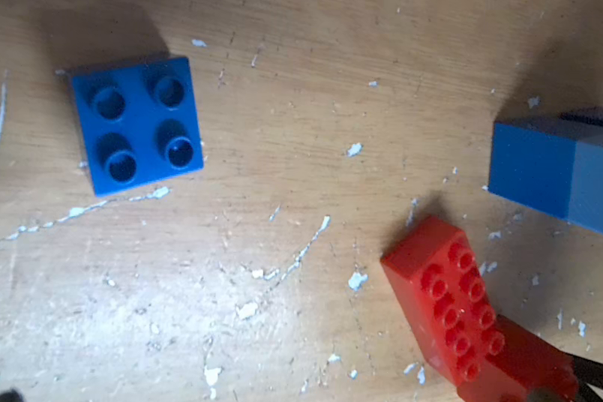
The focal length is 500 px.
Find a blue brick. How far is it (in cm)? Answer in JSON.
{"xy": [133, 100], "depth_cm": 13.6}
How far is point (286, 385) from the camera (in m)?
0.207
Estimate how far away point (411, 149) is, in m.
0.214
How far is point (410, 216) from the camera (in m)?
0.221
